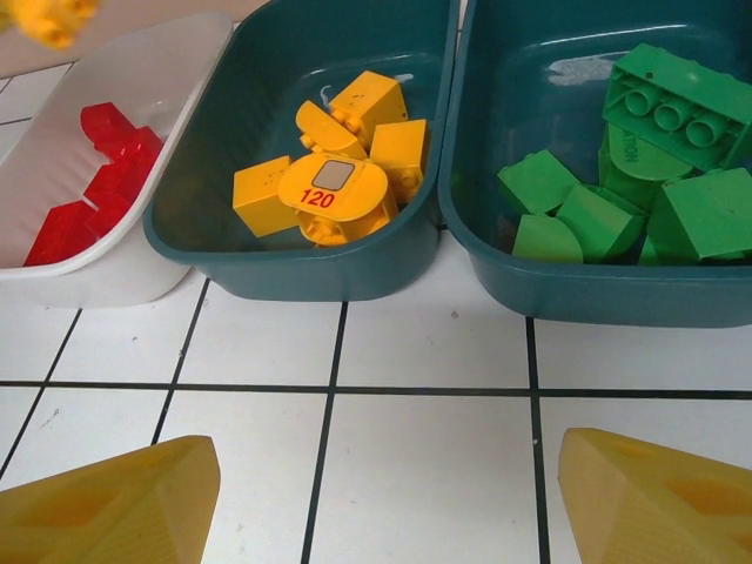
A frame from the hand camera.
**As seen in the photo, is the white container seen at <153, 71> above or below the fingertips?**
above

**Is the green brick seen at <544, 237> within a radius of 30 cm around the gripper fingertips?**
yes

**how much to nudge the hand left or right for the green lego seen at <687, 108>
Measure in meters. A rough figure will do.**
0.13 m to the right

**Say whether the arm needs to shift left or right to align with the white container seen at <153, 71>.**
left

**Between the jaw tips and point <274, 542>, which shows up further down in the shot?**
point <274, 542>

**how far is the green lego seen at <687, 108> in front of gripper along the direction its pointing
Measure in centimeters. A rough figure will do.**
14 cm

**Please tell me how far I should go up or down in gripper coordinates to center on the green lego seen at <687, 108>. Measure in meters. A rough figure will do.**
0.05 m up

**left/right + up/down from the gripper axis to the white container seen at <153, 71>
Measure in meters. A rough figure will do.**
0.20 m to the left, 0.06 m up

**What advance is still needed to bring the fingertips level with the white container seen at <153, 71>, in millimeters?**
377 mm

